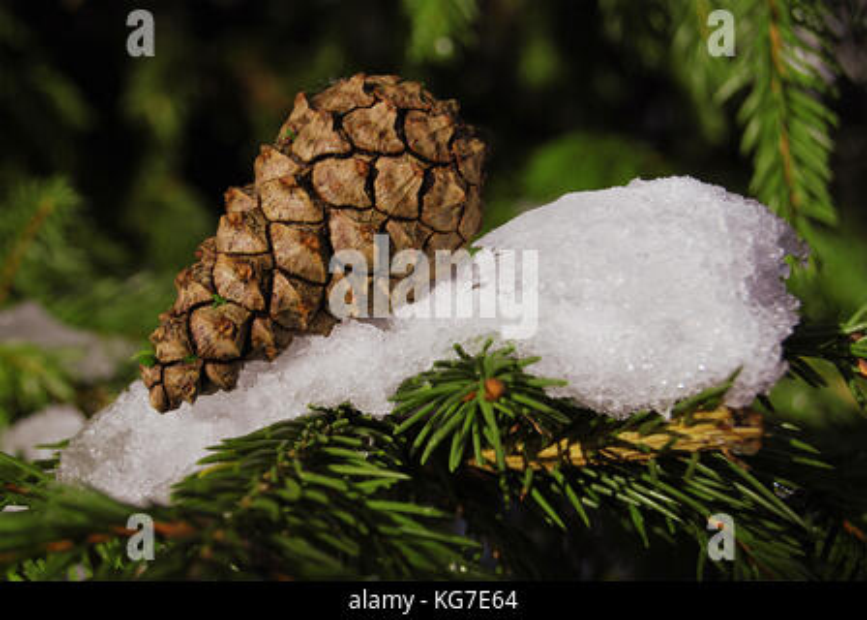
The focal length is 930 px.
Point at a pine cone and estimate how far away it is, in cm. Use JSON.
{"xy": [316, 217], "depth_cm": 15.1}
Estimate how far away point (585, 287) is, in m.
0.145
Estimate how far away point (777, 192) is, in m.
0.200
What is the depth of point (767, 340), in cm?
13.6
